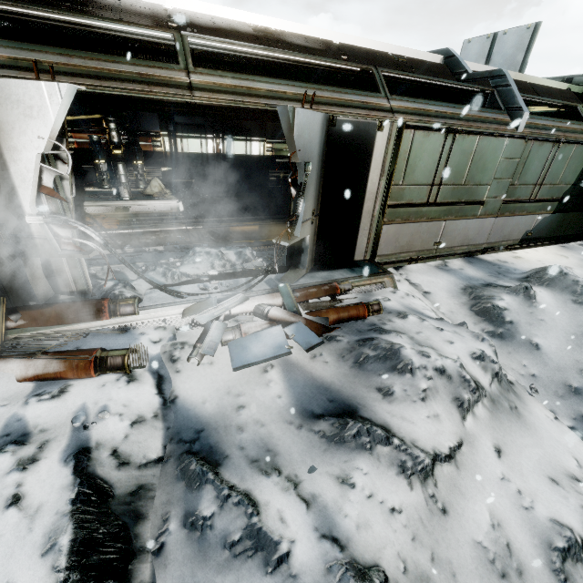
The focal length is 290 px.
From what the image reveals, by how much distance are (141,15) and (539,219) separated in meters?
10.5

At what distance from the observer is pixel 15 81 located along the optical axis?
2.84 meters

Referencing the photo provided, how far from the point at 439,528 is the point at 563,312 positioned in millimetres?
5009

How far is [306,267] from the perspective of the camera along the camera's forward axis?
5633mm

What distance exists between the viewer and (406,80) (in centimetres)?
671

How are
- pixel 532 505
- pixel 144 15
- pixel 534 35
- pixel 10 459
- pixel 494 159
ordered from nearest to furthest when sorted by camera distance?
pixel 10 459 < pixel 532 505 < pixel 144 15 < pixel 494 159 < pixel 534 35

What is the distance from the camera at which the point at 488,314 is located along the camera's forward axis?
5.49 metres

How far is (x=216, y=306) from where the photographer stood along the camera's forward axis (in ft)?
14.1

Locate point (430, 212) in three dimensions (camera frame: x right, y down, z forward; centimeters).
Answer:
(308, -175, 647)

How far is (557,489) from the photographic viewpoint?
9.96ft

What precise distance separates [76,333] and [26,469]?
204cm

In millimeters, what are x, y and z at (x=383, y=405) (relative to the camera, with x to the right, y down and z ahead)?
(1051, 1300, 3314)

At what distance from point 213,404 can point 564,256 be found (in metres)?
10.3

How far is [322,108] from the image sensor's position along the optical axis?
191 inches

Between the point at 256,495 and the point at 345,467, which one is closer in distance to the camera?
the point at 256,495

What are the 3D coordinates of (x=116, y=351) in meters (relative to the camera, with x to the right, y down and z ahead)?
(-2.07, 0.70, 3.44)

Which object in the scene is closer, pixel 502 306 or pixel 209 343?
pixel 209 343

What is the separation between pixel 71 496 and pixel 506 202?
9512 millimetres

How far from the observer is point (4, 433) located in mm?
2645

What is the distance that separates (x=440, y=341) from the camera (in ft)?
13.5

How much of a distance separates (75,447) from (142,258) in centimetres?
495

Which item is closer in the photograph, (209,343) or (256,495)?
(256,495)

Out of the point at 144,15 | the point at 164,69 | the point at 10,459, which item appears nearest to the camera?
the point at 10,459
